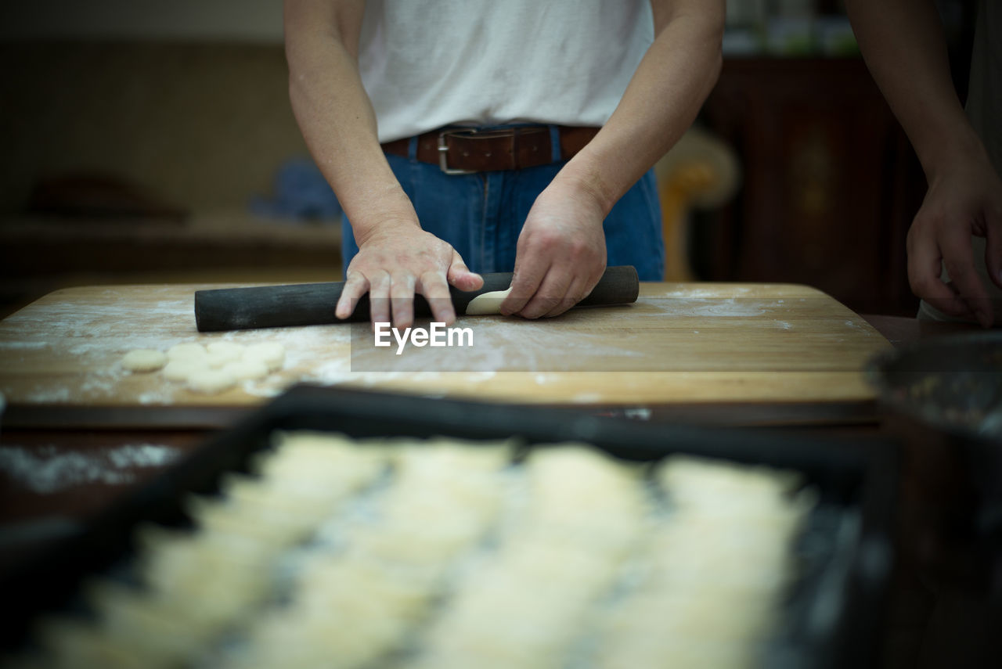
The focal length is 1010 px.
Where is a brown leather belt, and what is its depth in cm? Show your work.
Location: (493, 147)
Edges: (385, 151), (597, 131)
Size in the image = sqrt((597 - 385)^2 + (151 - 131)^2) = 213 px
Physical size ≈ 22.7 cm
Distance from the camera = focal length * physical size / size in the image = 1010 * 22.7 / 213 = 107.6 cm
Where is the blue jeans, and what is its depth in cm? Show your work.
Location: (507, 208)
Edges: (344, 217), (661, 232)
Size in the image = sqrt((661 - 344)^2 + (232 - 217)^2) = 317 px
Physical size ≈ 35.0 cm
Distance from the camera = focal length * physical size / size in the image = 1010 * 35.0 / 317 = 111.5 cm
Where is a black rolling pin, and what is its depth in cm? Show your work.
Location: (329, 293)
Edges: (194, 311), (639, 283)
Size in the image = sqrt((639 - 194)^2 + (311 - 283)^2) = 446 px
Physical size ≈ 40.9 cm
Distance from the camera = focal length * physical size / size in the image = 1010 * 40.9 / 446 = 92.6 cm
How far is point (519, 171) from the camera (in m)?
1.10
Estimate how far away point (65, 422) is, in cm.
73.2
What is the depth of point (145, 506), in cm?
55.8
